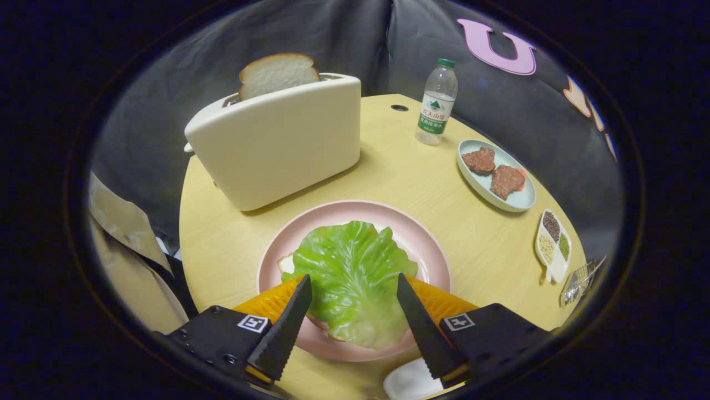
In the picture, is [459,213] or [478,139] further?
[478,139]

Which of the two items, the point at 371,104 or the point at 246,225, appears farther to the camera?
the point at 371,104

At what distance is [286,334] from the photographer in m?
0.067

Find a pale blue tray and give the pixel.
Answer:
(524,201)

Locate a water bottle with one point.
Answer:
(437, 103)

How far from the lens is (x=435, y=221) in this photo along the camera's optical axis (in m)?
0.243

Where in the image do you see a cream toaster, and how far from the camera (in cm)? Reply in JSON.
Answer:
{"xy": [274, 147], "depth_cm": 16.9}

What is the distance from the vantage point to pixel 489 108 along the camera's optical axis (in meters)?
0.385

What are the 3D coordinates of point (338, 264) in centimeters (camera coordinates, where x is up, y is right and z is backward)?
(-5.4, -1.7, -14.1)

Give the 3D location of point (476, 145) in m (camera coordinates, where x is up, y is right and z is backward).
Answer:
(0.159, 0.263, -0.328)

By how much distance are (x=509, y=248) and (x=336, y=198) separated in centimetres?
29.4

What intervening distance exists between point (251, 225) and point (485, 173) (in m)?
0.416

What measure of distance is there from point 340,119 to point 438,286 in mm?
243

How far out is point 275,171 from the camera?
0.198 meters

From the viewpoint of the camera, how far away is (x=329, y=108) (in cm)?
16.7

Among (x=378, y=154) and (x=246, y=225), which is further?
(x=378, y=154)

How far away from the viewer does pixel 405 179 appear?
287 millimetres

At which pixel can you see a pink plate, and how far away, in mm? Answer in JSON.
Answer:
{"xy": [421, 244], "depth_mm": 196}

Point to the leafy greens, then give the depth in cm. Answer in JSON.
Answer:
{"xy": [352, 278], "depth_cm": 13.2}

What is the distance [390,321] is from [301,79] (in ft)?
0.930

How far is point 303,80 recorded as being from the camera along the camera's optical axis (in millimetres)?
149

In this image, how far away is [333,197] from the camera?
0.259 metres
